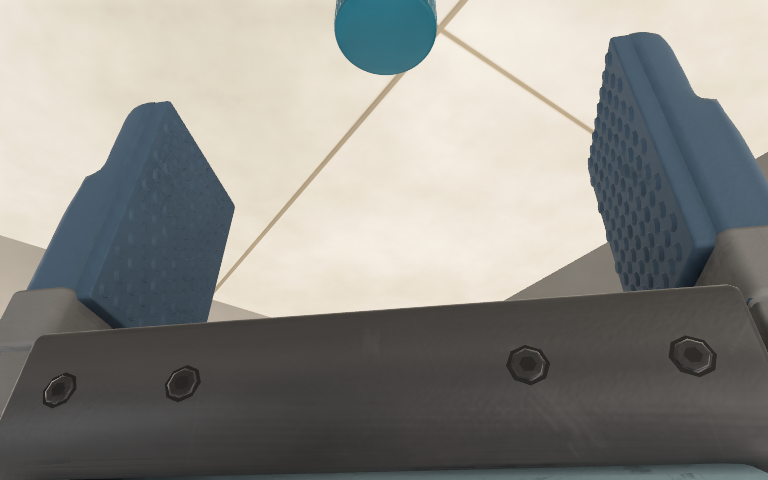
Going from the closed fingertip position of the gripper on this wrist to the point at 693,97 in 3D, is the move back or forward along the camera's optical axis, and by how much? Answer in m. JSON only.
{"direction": "back", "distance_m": 0.037}

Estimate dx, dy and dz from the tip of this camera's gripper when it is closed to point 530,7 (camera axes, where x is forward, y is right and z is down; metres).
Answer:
(0.221, 0.094, -0.127)

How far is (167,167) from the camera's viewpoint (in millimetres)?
116

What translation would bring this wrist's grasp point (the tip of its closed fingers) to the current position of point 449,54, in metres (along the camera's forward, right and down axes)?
(0.250, 0.045, -0.106)

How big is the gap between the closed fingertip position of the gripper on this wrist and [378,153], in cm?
33.3

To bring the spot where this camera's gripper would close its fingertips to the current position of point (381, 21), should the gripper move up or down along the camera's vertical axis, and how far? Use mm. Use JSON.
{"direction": "up", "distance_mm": 33}

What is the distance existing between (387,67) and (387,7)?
0.72 inches

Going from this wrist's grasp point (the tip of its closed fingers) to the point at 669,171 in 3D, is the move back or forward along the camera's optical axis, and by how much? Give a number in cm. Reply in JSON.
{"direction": "back", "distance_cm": 4.5}

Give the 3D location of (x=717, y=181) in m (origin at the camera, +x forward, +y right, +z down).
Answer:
(0.080, 0.050, -0.009)

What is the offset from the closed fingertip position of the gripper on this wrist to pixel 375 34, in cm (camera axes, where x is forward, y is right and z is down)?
(1.6, -0.4, -3.0)

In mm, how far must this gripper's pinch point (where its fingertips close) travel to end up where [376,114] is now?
304

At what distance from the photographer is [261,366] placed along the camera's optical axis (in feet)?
0.224

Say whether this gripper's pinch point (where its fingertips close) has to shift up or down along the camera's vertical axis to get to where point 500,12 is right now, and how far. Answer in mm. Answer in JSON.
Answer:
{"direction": "up", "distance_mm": 125}

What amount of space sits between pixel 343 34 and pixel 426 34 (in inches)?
0.88

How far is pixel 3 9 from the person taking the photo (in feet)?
1.166

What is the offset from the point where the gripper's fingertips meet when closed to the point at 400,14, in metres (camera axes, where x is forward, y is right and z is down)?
(0.011, 0.003, -0.034)

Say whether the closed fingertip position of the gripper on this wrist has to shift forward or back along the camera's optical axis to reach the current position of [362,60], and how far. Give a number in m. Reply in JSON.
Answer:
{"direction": "forward", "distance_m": 0.022}

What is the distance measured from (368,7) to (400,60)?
0.059ft

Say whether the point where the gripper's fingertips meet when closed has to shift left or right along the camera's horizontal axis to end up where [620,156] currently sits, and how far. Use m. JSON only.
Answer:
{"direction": "right", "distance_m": 0.046}

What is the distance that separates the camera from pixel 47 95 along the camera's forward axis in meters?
0.412
